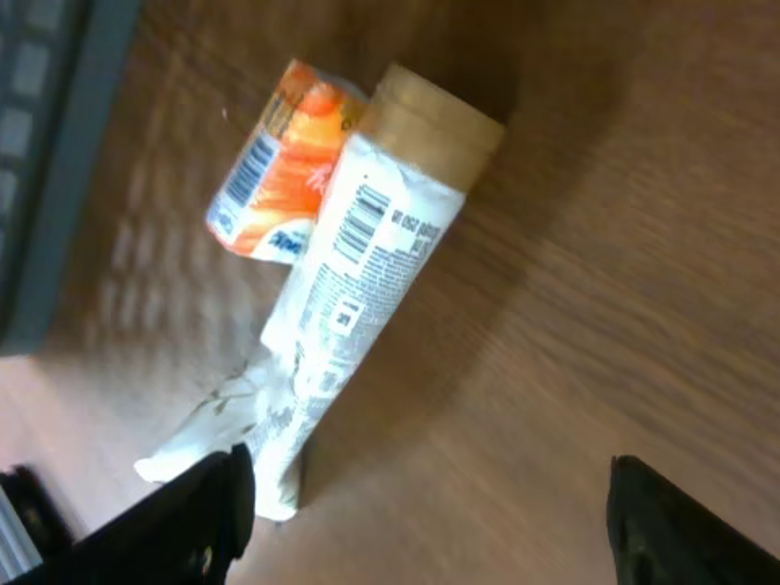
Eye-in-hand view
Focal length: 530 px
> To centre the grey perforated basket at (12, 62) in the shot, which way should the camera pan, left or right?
left
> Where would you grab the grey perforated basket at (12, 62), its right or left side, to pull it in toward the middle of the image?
right
